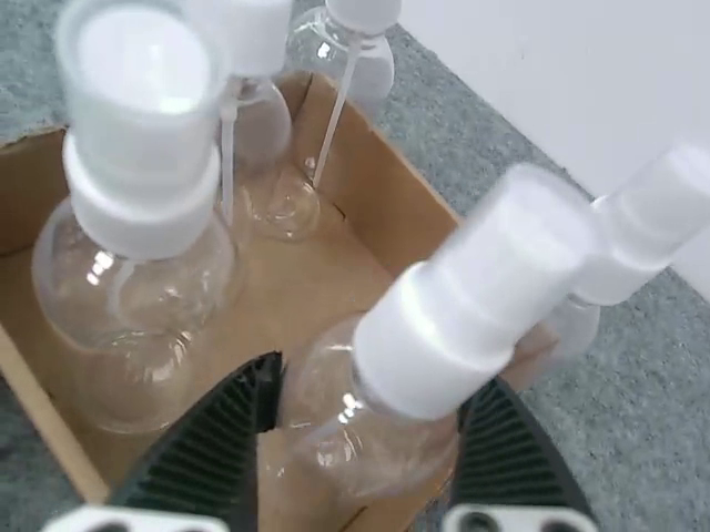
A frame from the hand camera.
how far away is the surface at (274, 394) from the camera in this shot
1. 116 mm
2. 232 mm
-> 1.
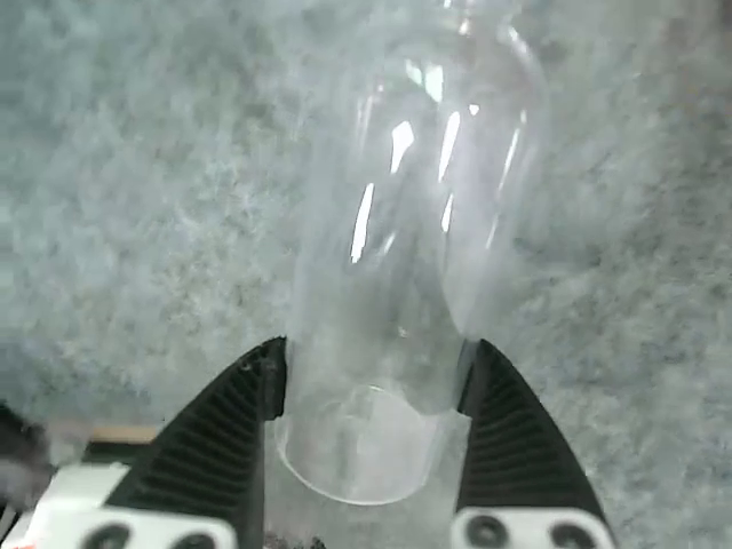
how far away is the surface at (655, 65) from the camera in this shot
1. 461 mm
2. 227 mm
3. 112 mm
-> 3.
